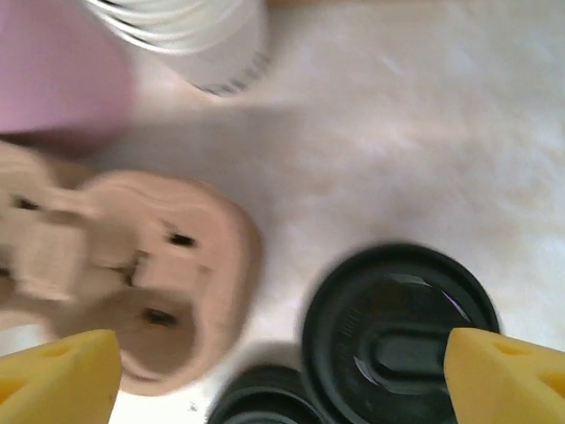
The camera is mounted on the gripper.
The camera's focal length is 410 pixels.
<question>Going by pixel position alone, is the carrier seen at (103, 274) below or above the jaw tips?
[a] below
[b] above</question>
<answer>b</answer>
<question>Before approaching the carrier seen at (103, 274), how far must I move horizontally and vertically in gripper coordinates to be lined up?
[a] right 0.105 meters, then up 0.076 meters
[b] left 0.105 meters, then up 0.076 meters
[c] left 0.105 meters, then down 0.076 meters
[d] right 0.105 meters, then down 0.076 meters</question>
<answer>c</answer>
